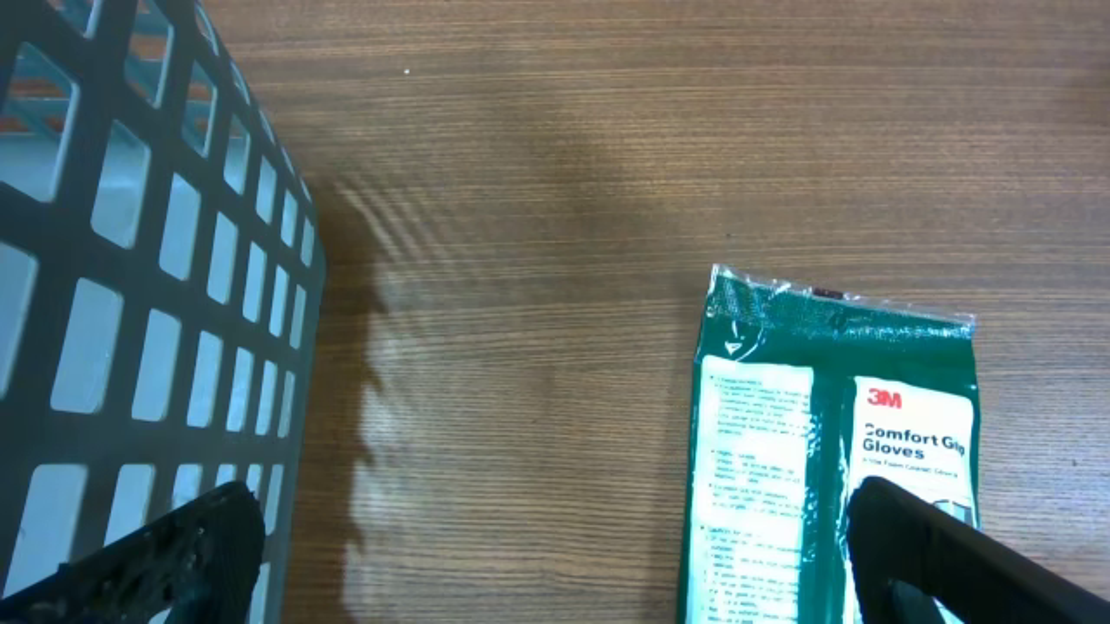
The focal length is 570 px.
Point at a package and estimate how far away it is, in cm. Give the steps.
Location: (835, 404)
Edge pixels: (690, 443), (978, 462)
Apparent span = sqrt((978 - 690)^2 + (462 - 443)^2) = 289 px
True span: about 13.0 cm
Depth = focal length * true span / apparent span = 570 * 13.0 / 289 = 25.6 cm
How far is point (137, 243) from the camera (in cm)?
13.2
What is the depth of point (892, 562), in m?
0.078
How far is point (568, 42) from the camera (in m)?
0.332
